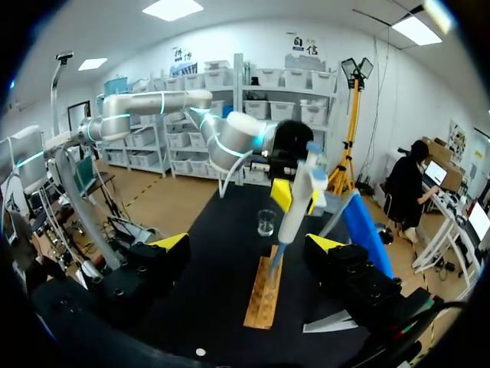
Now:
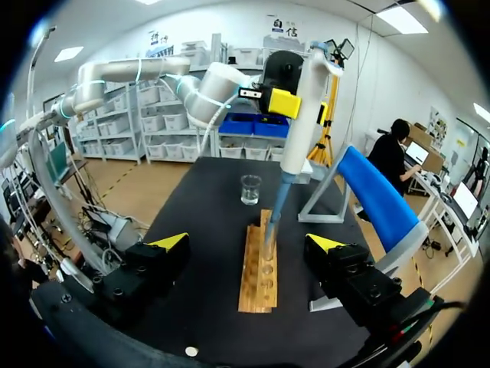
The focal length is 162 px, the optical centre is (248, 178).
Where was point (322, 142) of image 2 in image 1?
[343, 164]
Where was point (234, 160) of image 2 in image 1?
[255, 188]
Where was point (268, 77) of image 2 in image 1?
[277, 147]
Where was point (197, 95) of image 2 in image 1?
[217, 144]
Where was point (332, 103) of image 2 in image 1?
[354, 122]
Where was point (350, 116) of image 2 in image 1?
[371, 135]
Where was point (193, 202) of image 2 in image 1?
[215, 229]
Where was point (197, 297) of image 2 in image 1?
[211, 311]
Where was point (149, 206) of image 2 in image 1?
[172, 220]
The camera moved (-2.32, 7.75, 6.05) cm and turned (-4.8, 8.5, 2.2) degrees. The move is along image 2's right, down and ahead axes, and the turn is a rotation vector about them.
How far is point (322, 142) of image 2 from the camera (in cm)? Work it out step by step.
In image 1: (343, 164)
Lens distortion: too large to triangulate
Estimated depth ≈ 176.0 cm
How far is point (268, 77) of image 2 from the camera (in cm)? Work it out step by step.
In image 1: (277, 147)
Lens distortion: too large to triangulate
Estimated depth ≈ 21.3 cm
